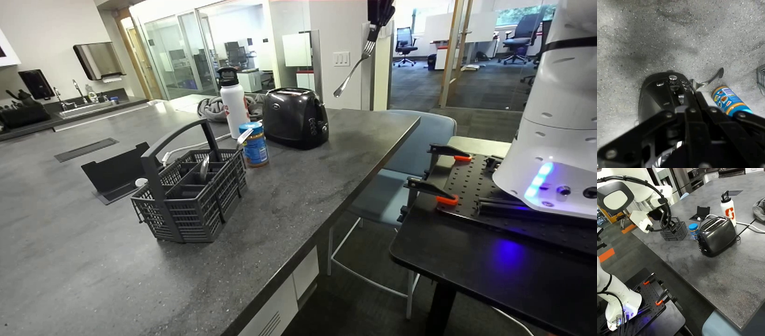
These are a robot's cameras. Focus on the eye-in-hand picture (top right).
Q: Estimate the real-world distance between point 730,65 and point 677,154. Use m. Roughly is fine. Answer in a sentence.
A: Taking depth into account, point 730,65 and point 677,154 are 0.55 m apart.
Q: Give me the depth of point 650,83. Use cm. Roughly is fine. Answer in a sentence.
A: From the lens, point 650,83 is about 48 cm away.
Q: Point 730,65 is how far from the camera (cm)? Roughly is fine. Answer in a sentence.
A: Along the camera's viewing axis, point 730,65 is 60 cm out.
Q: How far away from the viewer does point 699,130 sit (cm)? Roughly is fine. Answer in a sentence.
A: In camera coordinates, point 699,130 has a depth of 10 cm.
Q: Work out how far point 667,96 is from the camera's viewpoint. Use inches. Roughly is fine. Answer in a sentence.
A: Point 667,96 appears at a camera distance of 17 in.
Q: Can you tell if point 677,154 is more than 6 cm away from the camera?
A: Yes.
